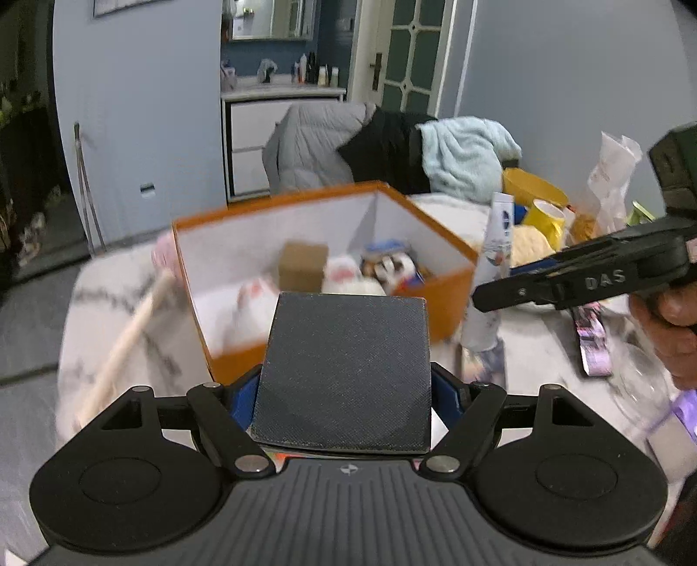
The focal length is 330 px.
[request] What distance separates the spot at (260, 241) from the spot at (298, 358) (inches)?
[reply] About 12.5 inches
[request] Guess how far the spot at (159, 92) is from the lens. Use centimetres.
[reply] About 121.4 centimetres
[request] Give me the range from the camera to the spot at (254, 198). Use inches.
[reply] About 78.1 inches
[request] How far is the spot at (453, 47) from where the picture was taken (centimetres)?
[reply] About 101.2 centimetres
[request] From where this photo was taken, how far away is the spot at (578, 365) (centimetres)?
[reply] About 37.7 centimetres
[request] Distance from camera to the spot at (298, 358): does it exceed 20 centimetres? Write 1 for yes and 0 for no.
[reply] 0
